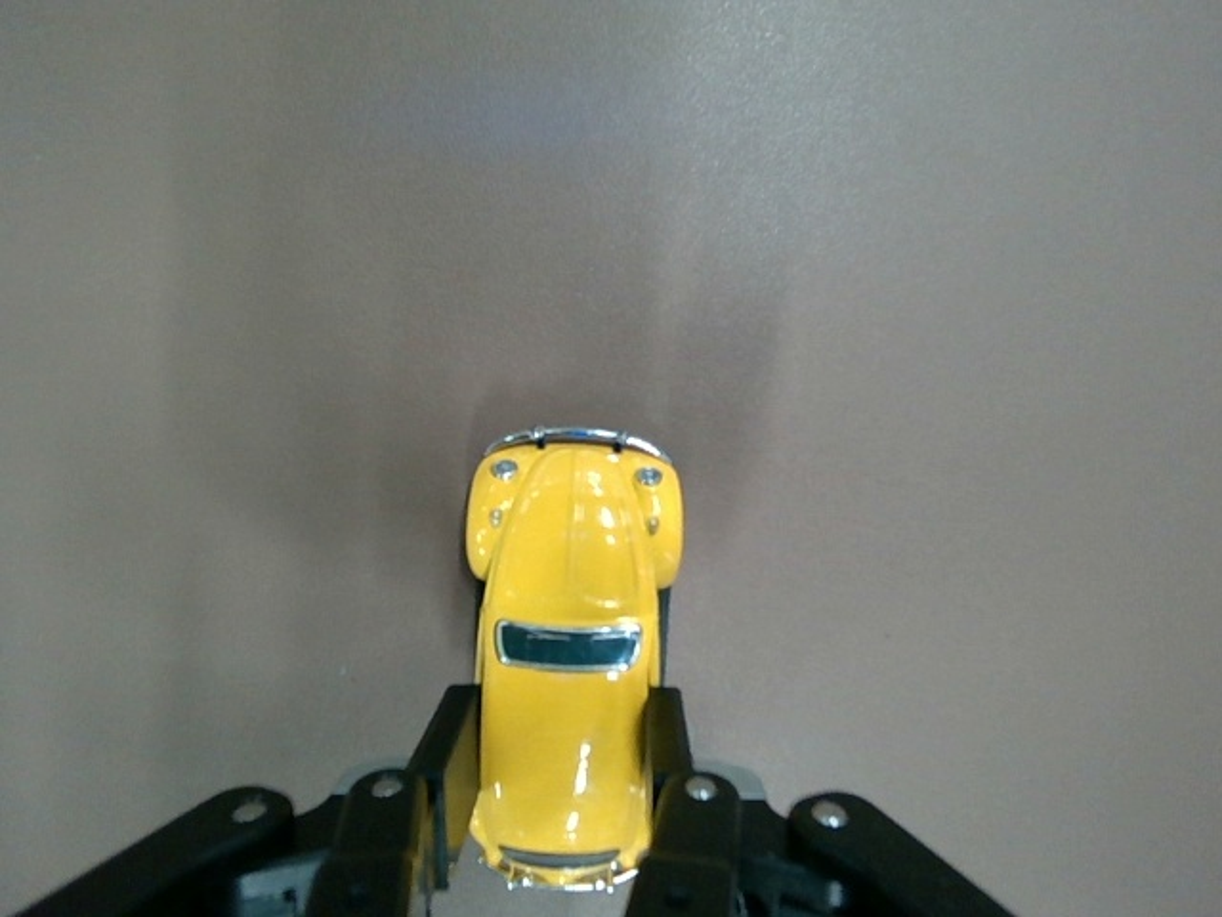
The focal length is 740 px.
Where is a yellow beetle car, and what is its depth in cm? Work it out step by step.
Pixel: (569, 648)
Endpoints: (476, 659), (661, 659)
Size in the image = 661 - 476 = 185 px
Actual size: about 3.8 cm
Depth = focal length * actual size / size in the image = 740 * 3.8 / 185 = 15.2 cm
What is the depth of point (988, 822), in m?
0.195
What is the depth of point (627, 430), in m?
0.173
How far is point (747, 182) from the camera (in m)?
0.165
